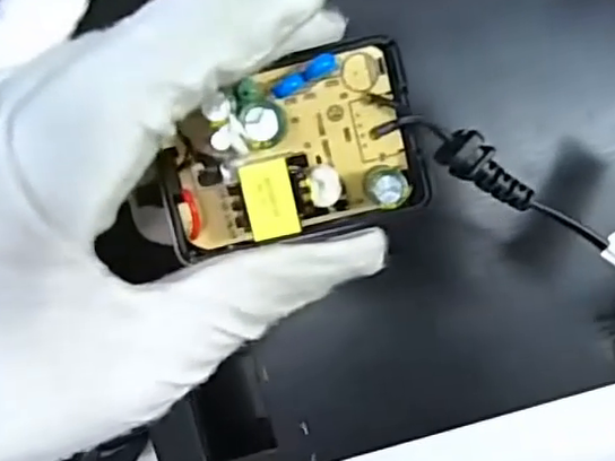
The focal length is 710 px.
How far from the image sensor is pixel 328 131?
0.506ft

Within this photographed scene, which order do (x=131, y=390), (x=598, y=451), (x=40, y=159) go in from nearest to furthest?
(x=40, y=159) → (x=131, y=390) → (x=598, y=451)

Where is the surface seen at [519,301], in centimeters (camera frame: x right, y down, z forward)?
(6.6, 2.2, 21.8)

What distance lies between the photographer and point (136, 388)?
149 mm

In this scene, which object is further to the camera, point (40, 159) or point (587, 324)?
point (587, 324)

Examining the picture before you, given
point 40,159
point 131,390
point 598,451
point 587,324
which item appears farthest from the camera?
point 598,451

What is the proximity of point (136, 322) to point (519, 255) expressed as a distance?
12.5 centimetres

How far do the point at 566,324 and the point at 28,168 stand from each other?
0.530ft

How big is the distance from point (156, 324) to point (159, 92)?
1.97 inches

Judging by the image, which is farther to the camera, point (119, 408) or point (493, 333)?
point (493, 333)

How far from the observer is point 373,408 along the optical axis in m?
0.22

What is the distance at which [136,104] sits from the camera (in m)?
0.12

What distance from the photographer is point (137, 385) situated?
0.489ft

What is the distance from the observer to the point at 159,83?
119mm

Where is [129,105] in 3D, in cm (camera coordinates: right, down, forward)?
(-3.0, -2.1, 11.9)

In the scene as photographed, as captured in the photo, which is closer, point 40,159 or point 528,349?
point 40,159

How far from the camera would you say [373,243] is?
15.7 cm

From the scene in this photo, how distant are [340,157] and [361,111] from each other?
11mm

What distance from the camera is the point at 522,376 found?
0.710 feet

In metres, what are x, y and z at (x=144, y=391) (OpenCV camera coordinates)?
(-0.034, 0.034, 0.151)

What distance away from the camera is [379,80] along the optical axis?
153mm

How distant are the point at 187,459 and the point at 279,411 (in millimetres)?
32

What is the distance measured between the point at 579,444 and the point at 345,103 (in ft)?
0.69
